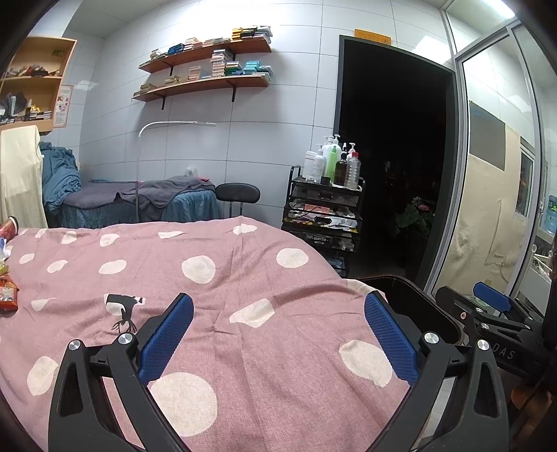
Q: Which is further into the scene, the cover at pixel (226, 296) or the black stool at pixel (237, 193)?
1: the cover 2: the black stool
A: 2
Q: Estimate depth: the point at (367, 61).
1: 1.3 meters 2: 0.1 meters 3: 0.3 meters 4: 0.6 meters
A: 1
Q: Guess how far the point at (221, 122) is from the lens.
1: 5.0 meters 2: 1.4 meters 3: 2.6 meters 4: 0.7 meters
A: 2
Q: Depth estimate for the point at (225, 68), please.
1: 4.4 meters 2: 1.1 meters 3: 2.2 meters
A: 2
